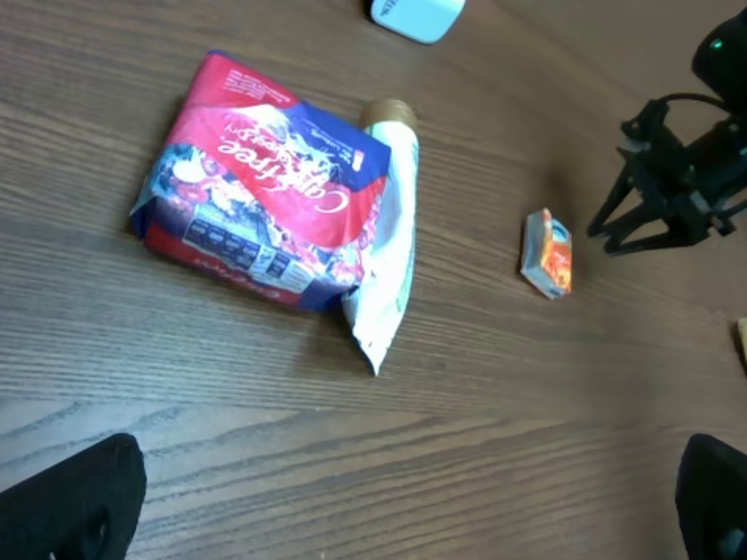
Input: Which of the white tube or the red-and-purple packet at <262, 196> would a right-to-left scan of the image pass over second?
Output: the red-and-purple packet
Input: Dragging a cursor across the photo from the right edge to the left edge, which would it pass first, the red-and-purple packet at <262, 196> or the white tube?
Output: the white tube
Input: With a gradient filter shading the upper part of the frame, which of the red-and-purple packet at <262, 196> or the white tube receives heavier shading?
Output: the red-and-purple packet
